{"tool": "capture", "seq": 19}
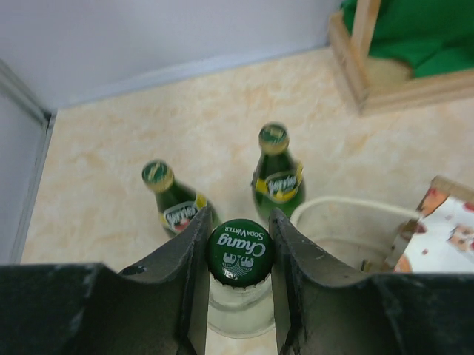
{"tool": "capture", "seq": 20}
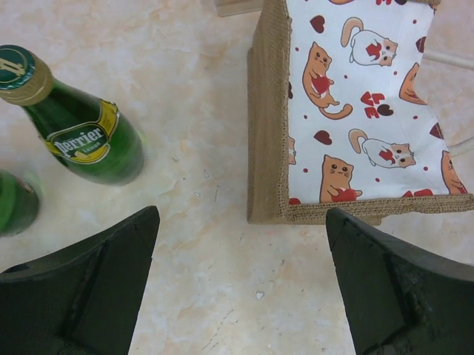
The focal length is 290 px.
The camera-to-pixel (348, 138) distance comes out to 23.8 centimetres.
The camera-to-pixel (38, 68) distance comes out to 14.6 centimetres.
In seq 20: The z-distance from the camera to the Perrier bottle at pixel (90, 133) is 20.0 centimetres.
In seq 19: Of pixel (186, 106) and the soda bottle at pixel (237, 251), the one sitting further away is pixel (186, 106).
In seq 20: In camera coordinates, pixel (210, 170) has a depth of 33.2 centimetres.
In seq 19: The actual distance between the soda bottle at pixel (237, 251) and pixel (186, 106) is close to 51.6 centimetres.
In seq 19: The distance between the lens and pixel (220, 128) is 52.5 centimetres.
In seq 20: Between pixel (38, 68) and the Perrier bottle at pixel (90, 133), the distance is 6.0 centimetres.
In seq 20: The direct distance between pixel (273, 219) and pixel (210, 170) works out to 13.5 centimetres.
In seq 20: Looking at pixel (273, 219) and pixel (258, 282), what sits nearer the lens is pixel (273, 219).
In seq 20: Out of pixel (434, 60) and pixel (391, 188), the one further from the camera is pixel (434, 60).
